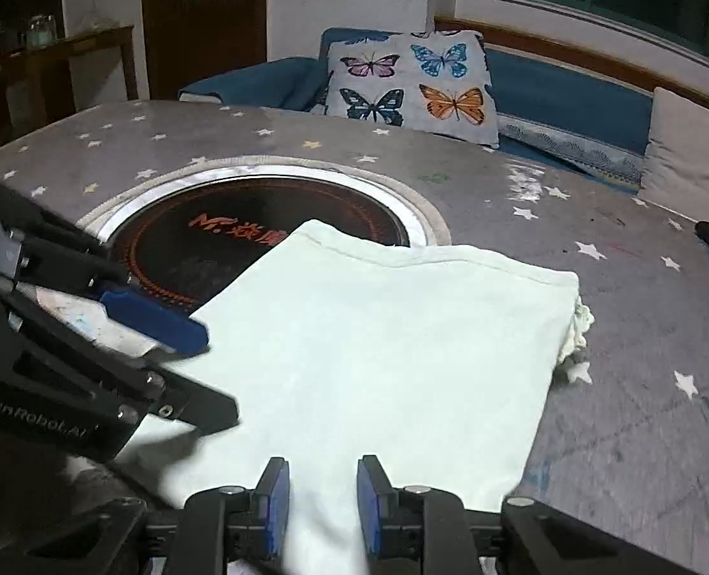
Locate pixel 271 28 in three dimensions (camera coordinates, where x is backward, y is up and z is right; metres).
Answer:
(-2.074, 1.303, -0.382)

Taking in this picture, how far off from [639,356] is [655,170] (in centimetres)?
156.3

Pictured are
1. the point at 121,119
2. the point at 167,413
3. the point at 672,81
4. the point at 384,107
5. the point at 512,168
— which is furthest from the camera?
the point at 672,81

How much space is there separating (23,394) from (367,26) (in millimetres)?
2193

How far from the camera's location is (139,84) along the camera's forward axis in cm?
254.7

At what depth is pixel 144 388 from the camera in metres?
0.14

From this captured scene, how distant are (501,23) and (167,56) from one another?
1.89 metres

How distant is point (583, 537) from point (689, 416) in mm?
228

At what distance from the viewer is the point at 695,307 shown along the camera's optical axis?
32.3 cm

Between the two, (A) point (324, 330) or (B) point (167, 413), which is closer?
(B) point (167, 413)

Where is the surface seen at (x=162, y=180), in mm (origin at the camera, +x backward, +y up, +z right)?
(-438, 111, -188)

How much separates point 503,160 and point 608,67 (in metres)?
1.77

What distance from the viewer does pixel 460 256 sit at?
0.28 meters

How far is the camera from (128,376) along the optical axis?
0.457 ft

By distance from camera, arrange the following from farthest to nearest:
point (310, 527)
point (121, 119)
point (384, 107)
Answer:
1. point (384, 107)
2. point (121, 119)
3. point (310, 527)

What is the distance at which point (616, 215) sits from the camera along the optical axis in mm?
452

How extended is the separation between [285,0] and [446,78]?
0.99m

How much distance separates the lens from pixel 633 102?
1.48 meters

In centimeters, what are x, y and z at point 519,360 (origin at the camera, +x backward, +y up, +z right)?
(-19.3, -2.9, 7.1)

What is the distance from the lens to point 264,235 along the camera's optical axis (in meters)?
0.36

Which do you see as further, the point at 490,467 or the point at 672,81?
the point at 672,81

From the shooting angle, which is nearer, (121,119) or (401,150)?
(401,150)

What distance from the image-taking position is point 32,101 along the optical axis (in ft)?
6.38
